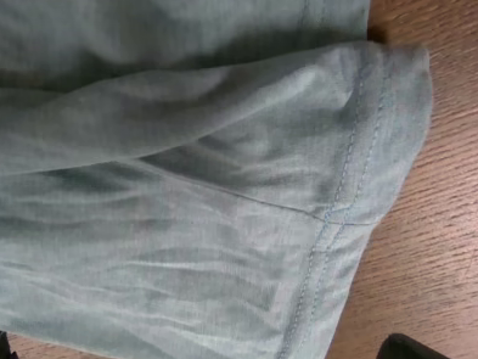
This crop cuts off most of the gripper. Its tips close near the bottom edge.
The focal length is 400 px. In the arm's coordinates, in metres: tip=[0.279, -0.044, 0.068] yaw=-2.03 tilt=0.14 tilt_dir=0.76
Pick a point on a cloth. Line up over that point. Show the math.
Cloth: at (110, 161)
Where the gripper would land: (218, 227)
Gap right in the picture ≈ -0.045 m
Gap up in the picture ≈ 0.026 m
Picture right, in the arm's axes = (cos(yaw), sin(yaw)) = (cos(-2.03), sin(-2.03)) = (-0.443, -0.896)
Picture up, in the arm's axes = (-sin(yaw), cos(yaw)) = (0.896, -0.443)
Move = gap right × picture right + gap up × picture up = -0.045 × (-0.443, -0.896) + 0.026 × (0.896, -0.443) = (0.043, 0.029) m
New position = tip + move = (0.279, -0.044) + (0.043, 0.029) = (0.322, -0.015) m
Distance to move = √(0.043² + 0.029²) = 0.052 m
Lined up before moving (within 0.02 m)? 0.052 ≥ 0.02, so no
